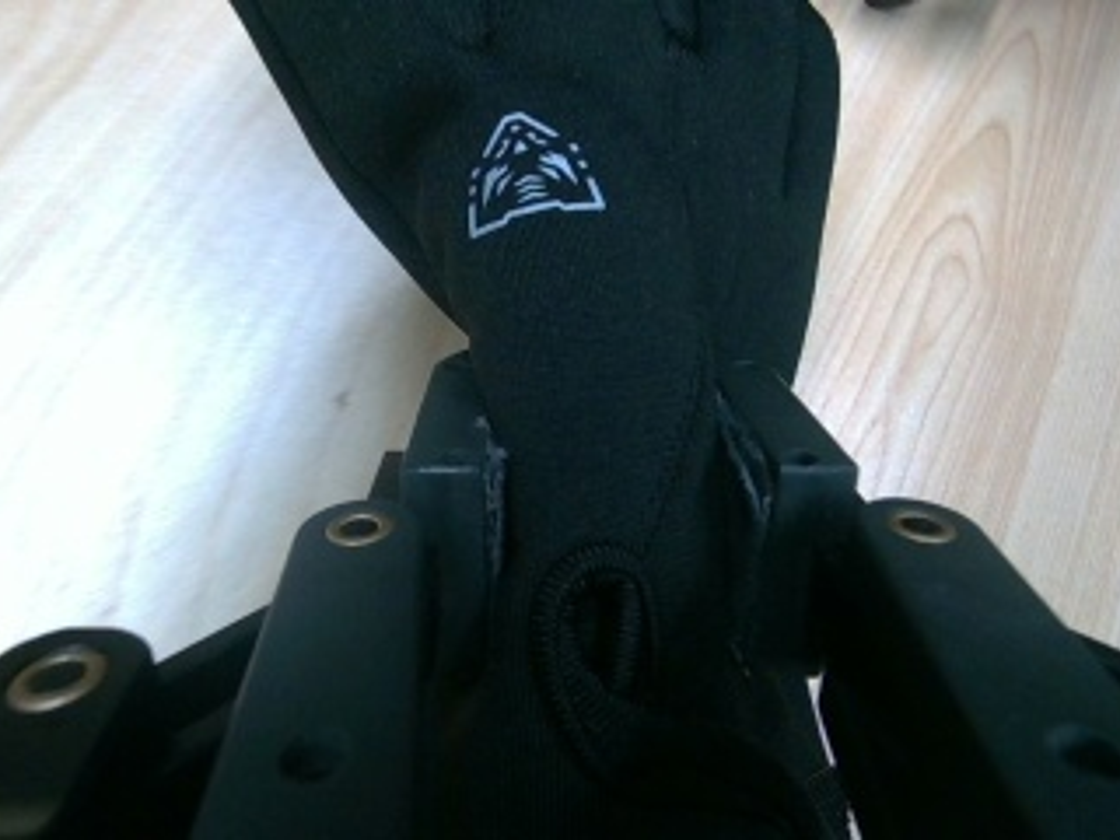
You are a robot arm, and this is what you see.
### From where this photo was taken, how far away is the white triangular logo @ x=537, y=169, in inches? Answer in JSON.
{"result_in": 3.8}

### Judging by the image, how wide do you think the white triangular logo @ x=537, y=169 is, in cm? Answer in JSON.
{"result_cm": 1.6}

